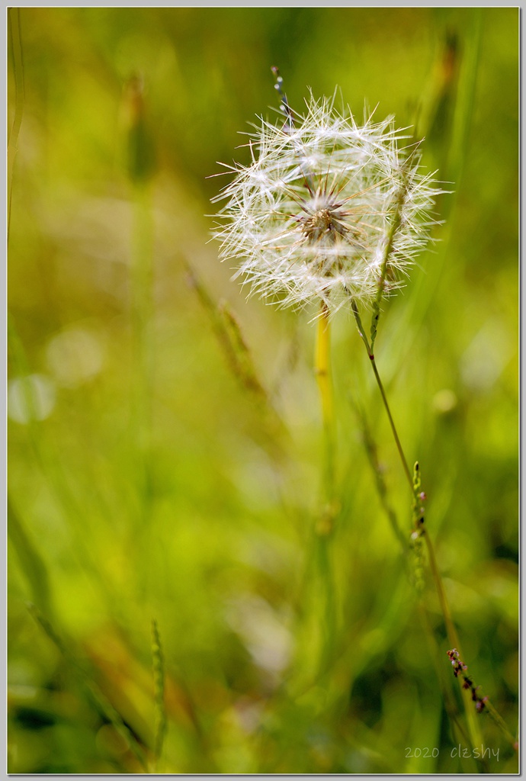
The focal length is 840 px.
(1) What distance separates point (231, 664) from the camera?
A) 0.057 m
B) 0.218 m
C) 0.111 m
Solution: B)
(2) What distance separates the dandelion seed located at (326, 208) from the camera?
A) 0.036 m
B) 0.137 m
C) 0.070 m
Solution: B)
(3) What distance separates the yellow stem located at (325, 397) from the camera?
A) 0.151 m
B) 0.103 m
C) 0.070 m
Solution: A)
